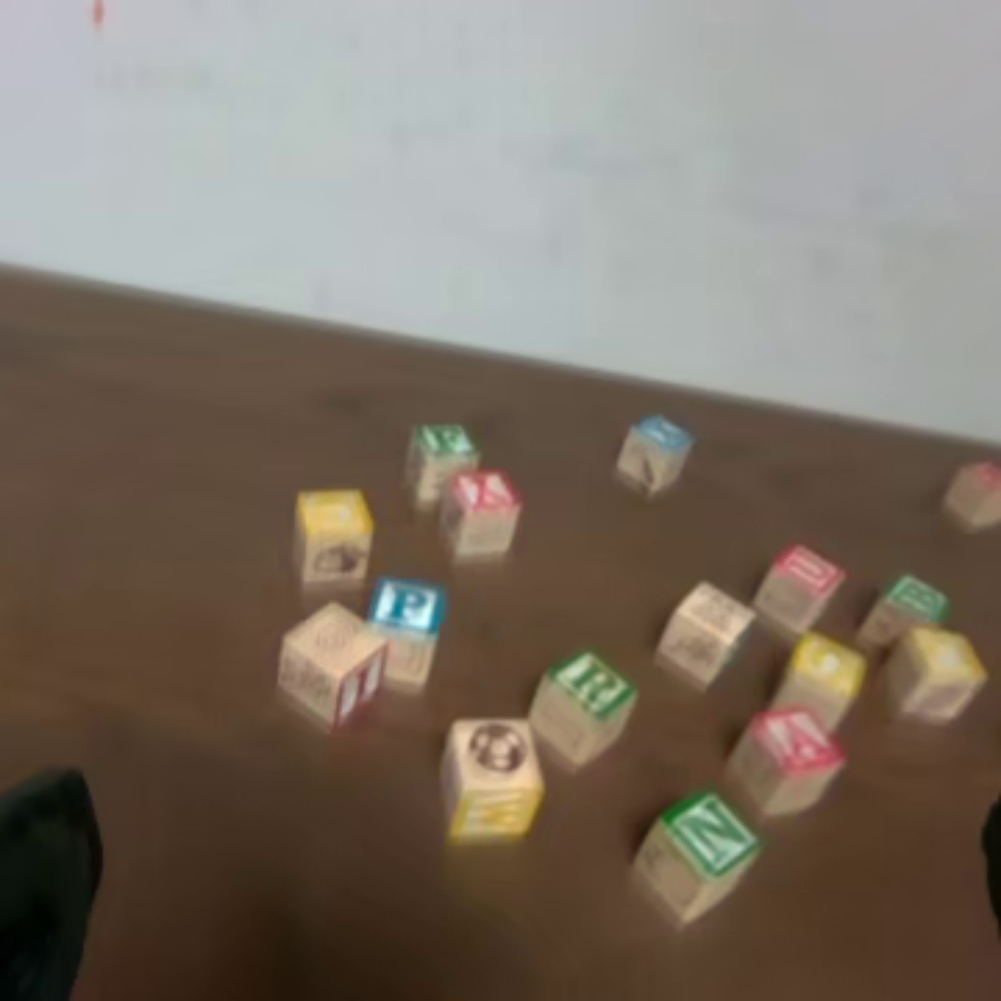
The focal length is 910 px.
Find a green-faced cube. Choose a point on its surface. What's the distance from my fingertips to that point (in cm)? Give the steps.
Where the fingertips would meet: pixel (525, 821), depth ≈ 9.5 cm
Green-faced cube: pixel (588, 696), depth ≈ 36.3 cm
Forward = object depth − fingertip depth = 36.3 − 9.5 = 26.8 cm
Right of the fingertips ≈ 2.2 cm
Down from the fingertips ≈ 4.4 cm
Total distance = √(forward² + right² + down²) = √(26.8² + 2.2² + 4.4²) = 27.2 cm
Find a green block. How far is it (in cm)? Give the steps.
Pixel: (704, 824)
Edges: (681, 802), (738, 863)
Size in the image = √((738 − 681)² + (863 − 802)²) = 83 px
Actual size ≈ 2.8 cm
Depth = focal length × actual size ÷ size in the image = 910 × 2.8 ÷ 83 = 30.7 cm
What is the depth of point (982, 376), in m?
0.68
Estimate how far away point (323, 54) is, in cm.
52.5
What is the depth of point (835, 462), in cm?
62.9
